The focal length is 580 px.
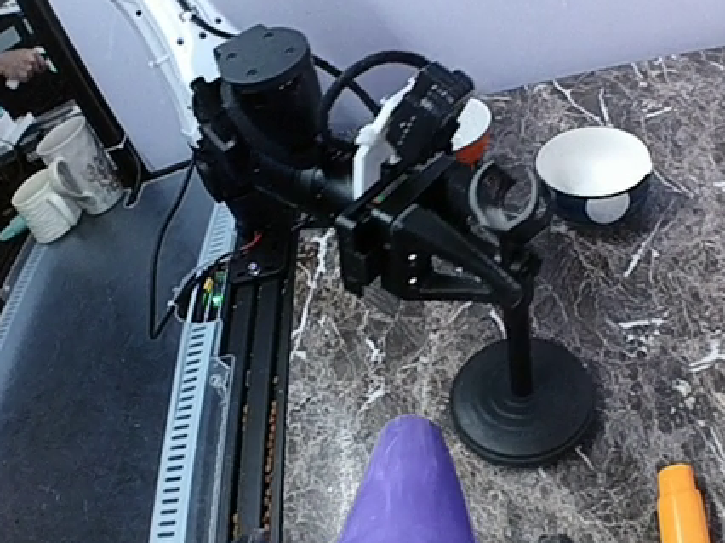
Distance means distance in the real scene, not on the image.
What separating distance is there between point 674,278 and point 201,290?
497 millimetres

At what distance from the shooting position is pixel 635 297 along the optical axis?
0.470m

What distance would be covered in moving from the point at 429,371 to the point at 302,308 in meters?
0.161

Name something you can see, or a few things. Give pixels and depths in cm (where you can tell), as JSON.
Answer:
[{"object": "white bowl", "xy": [594, 167], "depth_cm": 54.2}, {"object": "white-and-red bowl", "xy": [470, 120]}]

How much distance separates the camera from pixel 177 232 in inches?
29.71

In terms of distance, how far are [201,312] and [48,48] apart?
0.465m

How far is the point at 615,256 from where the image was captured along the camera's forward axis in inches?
20.01

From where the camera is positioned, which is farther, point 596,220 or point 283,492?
point 596,220

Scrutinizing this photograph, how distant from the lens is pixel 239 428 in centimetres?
50.9

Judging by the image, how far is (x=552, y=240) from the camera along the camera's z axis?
0.546m

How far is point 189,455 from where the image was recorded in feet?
1.643

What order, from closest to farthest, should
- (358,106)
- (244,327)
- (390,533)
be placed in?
(390,533) → (244,327) → (358,106)

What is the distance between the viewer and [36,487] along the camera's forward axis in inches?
20.65

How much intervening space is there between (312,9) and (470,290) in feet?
1.809

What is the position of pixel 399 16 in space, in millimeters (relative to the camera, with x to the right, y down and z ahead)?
(46, -344, 736)

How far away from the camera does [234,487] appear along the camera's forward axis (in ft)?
1.535

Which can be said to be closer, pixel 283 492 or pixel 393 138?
pixel 393 138

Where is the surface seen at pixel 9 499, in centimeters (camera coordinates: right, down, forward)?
(-38.7, 24.5, 52.3)
